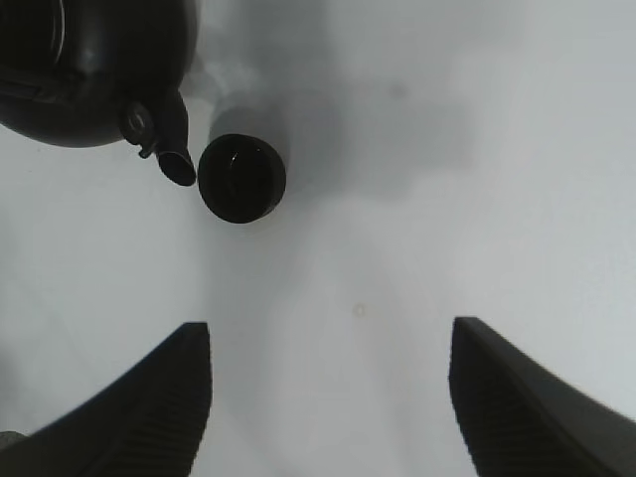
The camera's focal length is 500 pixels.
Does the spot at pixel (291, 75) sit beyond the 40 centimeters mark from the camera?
no
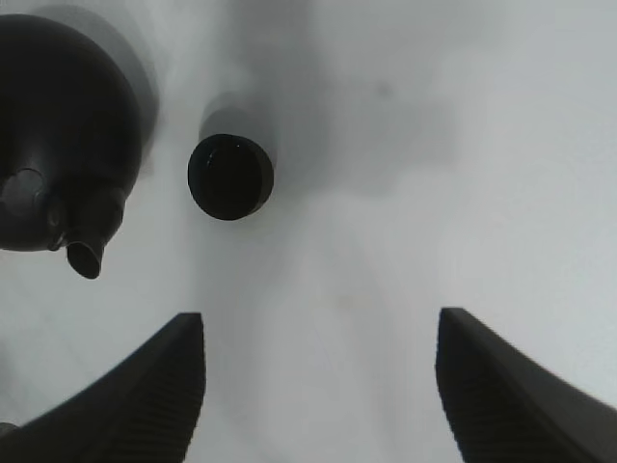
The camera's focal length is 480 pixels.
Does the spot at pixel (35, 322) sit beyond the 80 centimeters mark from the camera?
no
